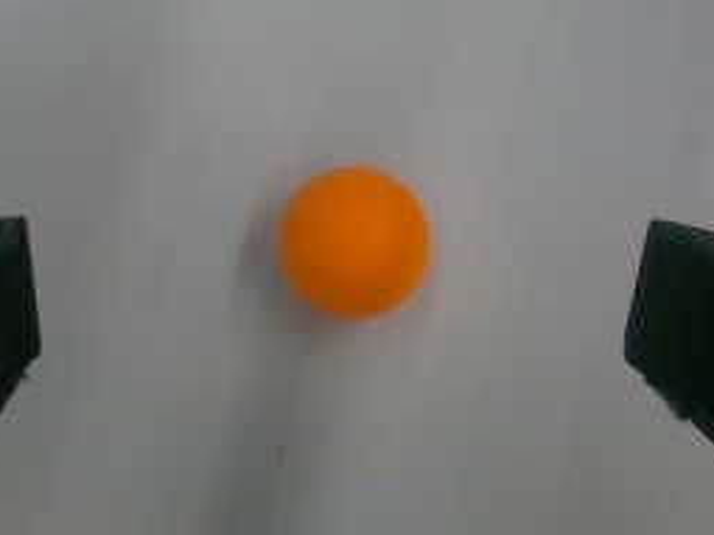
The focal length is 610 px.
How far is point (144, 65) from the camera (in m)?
0.20
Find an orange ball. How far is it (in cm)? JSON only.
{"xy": [354, 242], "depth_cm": 15.0}
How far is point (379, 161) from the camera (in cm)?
19.4
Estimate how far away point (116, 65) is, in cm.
20.4
